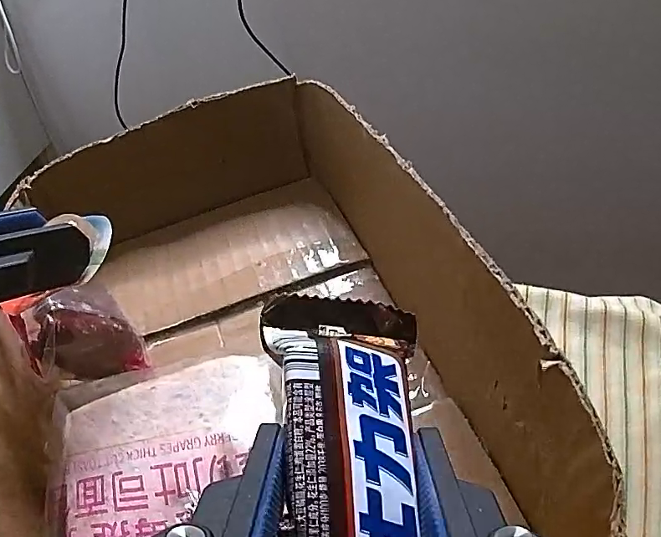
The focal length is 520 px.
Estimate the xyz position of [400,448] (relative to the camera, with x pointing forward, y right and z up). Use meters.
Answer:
(0.107, 0.015, -0.039)

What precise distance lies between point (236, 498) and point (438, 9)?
44.3 cm

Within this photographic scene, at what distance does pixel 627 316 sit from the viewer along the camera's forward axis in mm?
198

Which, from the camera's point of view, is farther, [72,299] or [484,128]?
[484,128]

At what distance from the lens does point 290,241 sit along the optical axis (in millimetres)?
254

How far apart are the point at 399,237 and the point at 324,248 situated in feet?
0.173

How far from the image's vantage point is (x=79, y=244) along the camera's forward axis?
0.139 m

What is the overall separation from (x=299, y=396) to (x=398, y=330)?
3.4 cm

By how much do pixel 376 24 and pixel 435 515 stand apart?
0.450 meters

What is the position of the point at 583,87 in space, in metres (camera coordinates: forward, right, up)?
(0.424, 0.236, 0.175)

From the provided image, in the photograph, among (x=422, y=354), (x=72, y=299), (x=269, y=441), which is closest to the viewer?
(x=269, y=441)

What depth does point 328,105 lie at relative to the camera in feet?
0.799

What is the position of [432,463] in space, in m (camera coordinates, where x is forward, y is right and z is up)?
(0.098, 0.021, -0.039)

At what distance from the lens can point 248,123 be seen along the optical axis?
26.5cm

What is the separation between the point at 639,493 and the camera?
152mm

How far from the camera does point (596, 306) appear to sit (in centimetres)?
20.6

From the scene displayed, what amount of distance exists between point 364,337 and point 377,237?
0.103m

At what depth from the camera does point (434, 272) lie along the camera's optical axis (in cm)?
18.3

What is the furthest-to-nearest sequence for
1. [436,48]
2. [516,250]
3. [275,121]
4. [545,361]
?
[516,250] → [436,48] → [275,121] → [545,361]

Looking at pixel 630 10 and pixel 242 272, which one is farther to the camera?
pixel 630 10

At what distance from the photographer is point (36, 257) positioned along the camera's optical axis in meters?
0.127

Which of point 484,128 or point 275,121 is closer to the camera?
point 275,121

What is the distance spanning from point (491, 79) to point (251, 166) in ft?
0.937
